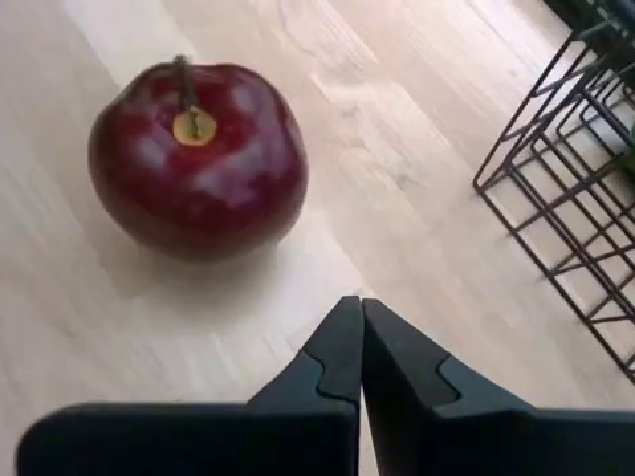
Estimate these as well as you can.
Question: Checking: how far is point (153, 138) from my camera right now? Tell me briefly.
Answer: Roughly 13.2 cm from the viewpoint.

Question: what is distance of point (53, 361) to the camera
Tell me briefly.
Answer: Its depth is about 16.4 cm.

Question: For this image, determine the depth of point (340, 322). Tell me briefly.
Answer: Roughly 8.7 cm from the viewpoint.

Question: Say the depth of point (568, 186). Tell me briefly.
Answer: I'd say 24.8 cm.

